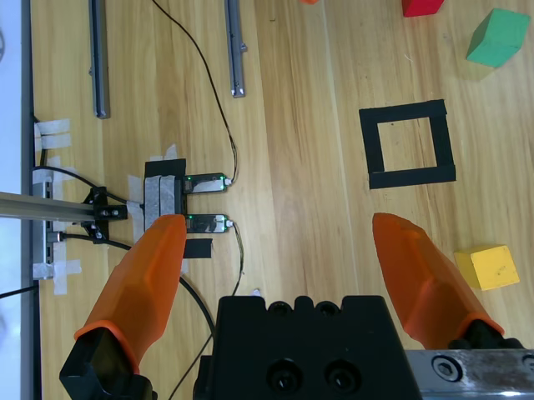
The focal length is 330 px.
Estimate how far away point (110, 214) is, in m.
0.42
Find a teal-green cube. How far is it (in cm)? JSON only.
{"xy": [498, 37], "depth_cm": 35.8}
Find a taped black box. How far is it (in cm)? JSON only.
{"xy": [179, 204], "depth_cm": 40.2}
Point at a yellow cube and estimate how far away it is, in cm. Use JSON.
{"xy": [488, 267], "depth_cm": 34.0}
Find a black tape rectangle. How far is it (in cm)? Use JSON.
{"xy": [408, 144], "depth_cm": 39.9}
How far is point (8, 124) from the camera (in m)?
0.46
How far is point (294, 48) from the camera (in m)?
0.42
